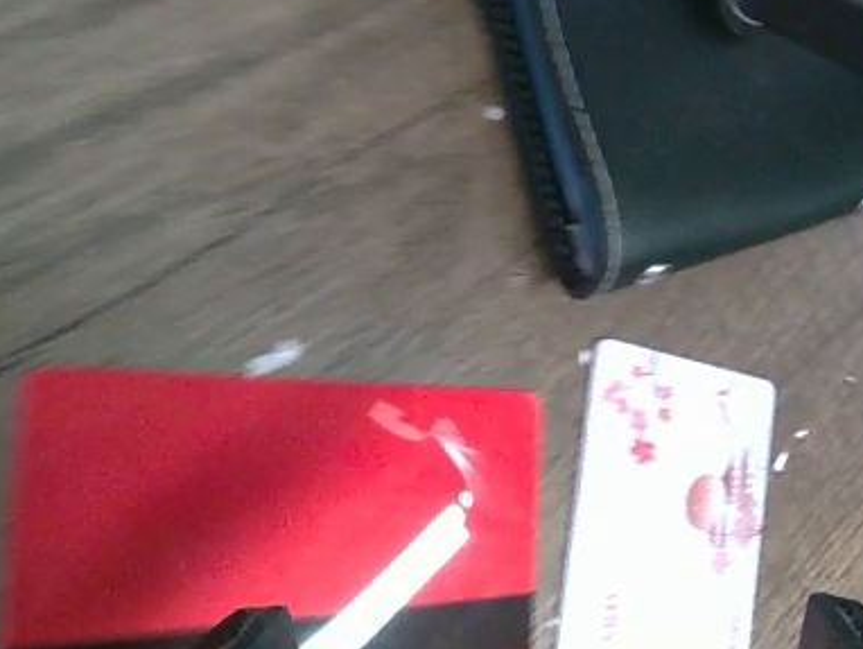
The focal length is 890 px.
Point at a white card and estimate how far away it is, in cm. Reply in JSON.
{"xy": [665, 564], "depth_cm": 18.4}
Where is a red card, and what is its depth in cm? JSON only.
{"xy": [265, 541], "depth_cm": 13.6}
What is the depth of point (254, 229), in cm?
13.7
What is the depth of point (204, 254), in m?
0.133
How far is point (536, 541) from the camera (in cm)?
16.5
